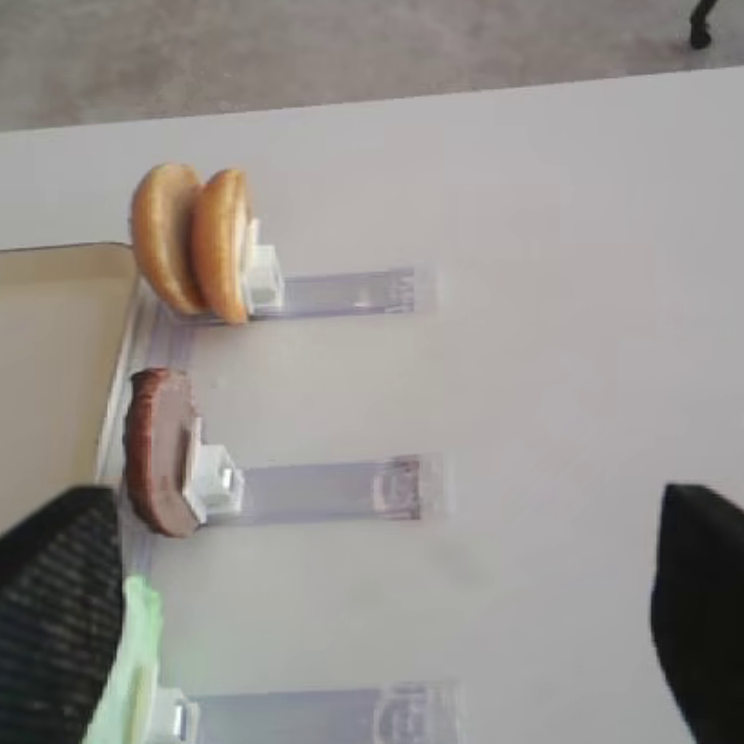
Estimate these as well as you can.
Compared with the fingertips, the racked patty sits off to the side by 0.110 meters left.
The depth of the racked patty is 0.436 meters.
